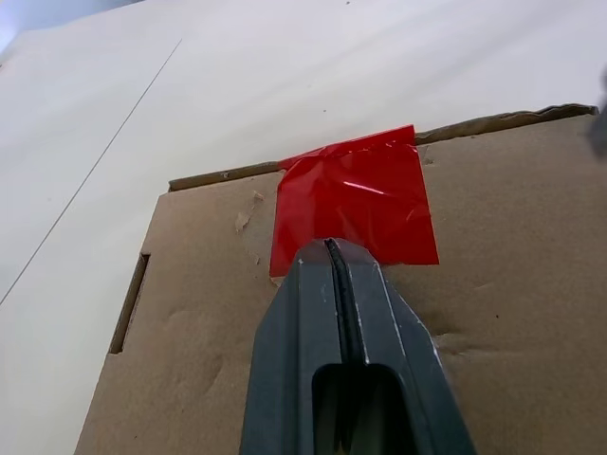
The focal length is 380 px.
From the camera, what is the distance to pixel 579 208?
0.094 m

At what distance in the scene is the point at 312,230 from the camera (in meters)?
0.112

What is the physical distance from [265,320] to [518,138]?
93 mm

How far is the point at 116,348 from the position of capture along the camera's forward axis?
0.383 ft

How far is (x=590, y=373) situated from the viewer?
7.4 centimetres

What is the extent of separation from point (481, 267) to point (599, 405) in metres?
0.035

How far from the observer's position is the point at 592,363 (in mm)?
75

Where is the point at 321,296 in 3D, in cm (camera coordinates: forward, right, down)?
(6.7, 0.3, 1.2)

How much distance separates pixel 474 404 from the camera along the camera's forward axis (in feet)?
0.251

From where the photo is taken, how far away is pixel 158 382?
0.100 meters

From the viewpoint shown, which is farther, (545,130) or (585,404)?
(545,130)

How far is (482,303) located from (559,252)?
2.3cm

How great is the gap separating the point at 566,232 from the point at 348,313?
6.5cm

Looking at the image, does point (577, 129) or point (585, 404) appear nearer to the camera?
point (585, 404)

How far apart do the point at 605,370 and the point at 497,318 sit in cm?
2.1

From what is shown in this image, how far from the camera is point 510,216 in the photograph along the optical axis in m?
0.099

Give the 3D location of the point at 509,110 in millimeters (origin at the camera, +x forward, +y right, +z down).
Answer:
(143, 79, -45)

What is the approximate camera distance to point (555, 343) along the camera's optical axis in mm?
79

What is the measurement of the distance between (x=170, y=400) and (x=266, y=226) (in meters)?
0.056

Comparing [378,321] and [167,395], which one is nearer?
[378,321]

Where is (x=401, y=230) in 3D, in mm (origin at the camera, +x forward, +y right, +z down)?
(102, 27, 1)
